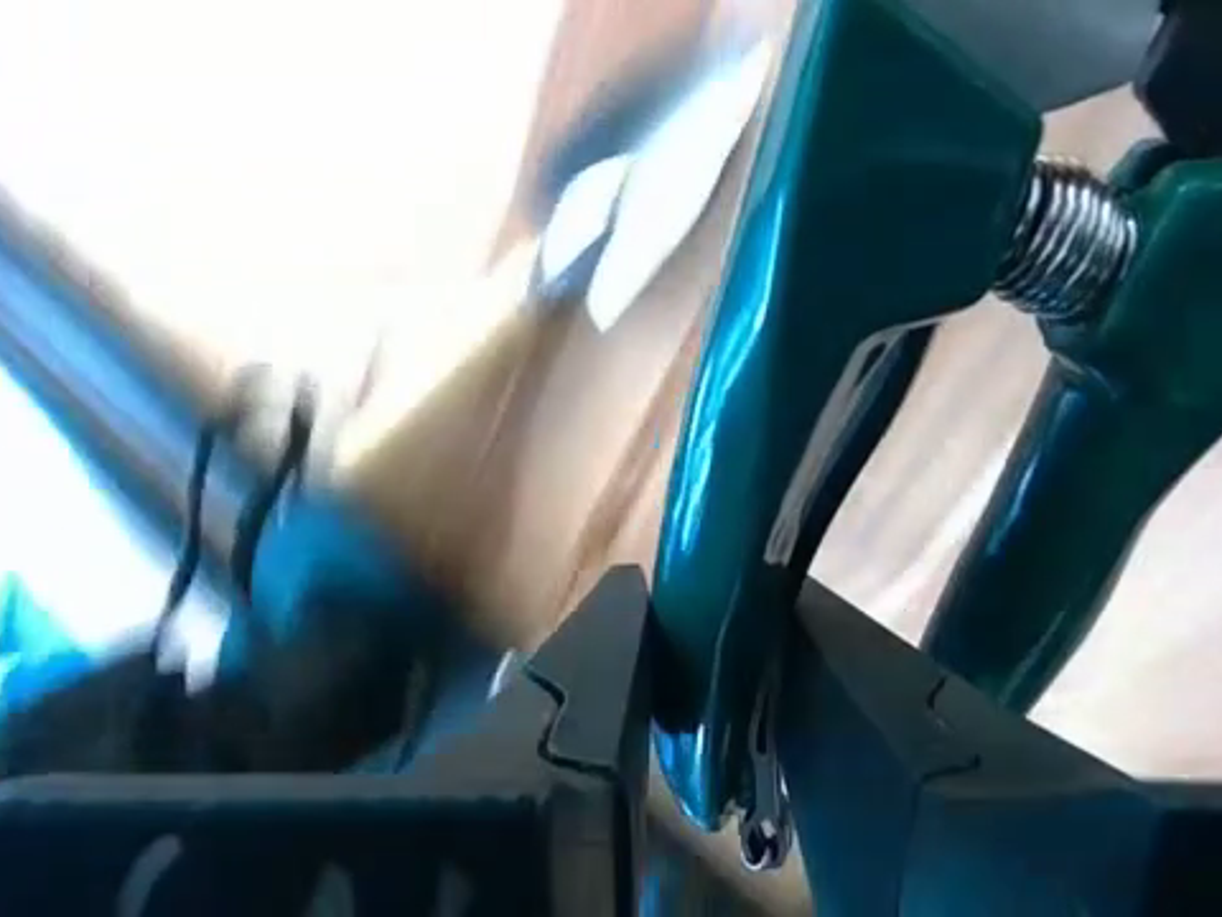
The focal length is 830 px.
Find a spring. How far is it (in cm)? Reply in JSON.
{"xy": [1073, 225], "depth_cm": 6.9}
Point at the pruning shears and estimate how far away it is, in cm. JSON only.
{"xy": [724, 548], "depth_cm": 7.8}
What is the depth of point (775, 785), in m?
0.090
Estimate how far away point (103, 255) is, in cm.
35.5
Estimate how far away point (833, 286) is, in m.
0.068
